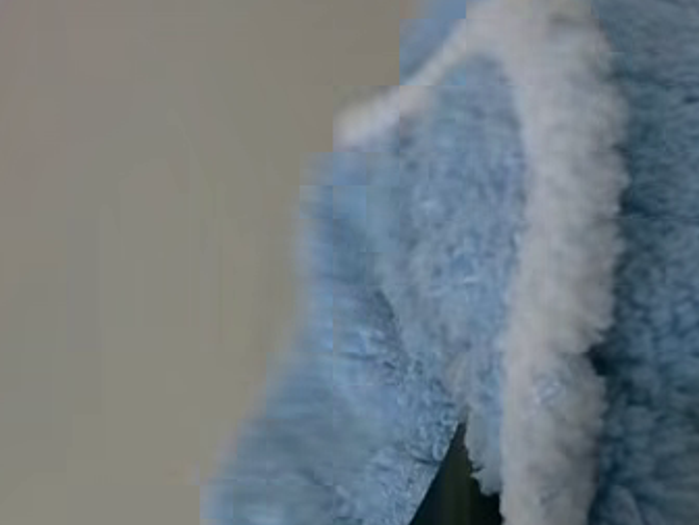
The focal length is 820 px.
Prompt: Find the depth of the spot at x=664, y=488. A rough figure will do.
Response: 6cm

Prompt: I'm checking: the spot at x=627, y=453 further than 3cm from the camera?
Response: yes

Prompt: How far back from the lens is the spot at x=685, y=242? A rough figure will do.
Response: 6cm

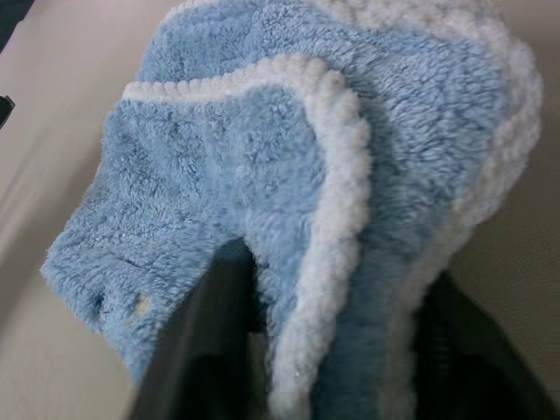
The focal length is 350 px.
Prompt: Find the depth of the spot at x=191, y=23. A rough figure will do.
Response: 11cm

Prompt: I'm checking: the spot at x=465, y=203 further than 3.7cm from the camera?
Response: yes

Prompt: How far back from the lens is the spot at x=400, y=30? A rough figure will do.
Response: 7cm

